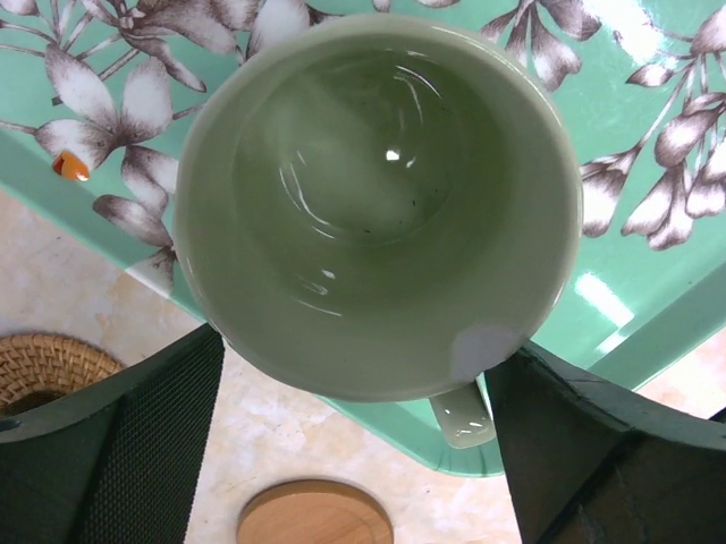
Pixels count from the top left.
is the robot's gripper to the right of the handle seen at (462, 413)? (Y/N) N
If the gripper kept going straight, would its path pass within 3 cm of the pale green mug? (Y/N) Y
In the frame, which way do you look from the pale green mug to find the handle: down or up? down
